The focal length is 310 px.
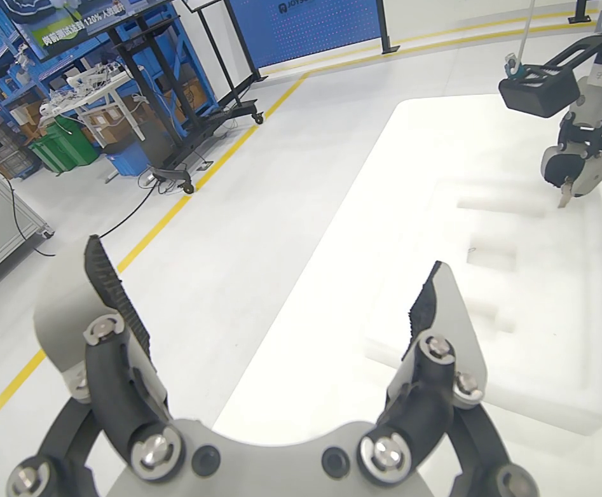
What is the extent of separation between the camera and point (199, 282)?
142.6 cm

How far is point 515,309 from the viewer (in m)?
0.307

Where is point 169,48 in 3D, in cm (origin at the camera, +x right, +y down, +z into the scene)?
(-115.0, -175.9, 251.5)

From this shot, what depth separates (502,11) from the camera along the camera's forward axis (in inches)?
91.46

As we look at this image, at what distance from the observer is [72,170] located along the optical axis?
360.6 centimetres

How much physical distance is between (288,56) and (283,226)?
2.583 metres

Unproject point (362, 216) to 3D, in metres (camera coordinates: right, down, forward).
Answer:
(0.098, -0.051, 0.502)

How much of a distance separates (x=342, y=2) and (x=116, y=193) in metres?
2.638

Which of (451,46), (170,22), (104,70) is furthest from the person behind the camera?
(451,46)

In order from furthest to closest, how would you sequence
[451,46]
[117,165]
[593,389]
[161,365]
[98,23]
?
[117,165], [451,46], [98,23], [161,365], [593,389]

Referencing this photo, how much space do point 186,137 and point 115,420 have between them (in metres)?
2.711

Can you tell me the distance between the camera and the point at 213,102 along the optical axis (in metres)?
3.029

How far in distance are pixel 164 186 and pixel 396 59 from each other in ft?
7.364

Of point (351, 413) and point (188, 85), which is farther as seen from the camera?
point (188, 85)

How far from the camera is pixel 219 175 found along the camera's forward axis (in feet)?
7.038

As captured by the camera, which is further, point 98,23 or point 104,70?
point 104,70

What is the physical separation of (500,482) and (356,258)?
0.378 meters

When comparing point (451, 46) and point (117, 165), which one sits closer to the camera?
point (451, 46)

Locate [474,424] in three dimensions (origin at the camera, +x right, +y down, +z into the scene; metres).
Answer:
(0.046, 0.046, 0.082)

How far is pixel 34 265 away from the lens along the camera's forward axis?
2.094 meters

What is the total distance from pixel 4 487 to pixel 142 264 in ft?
3.635

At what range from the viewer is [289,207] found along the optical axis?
1.623m

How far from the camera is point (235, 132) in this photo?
2.623m
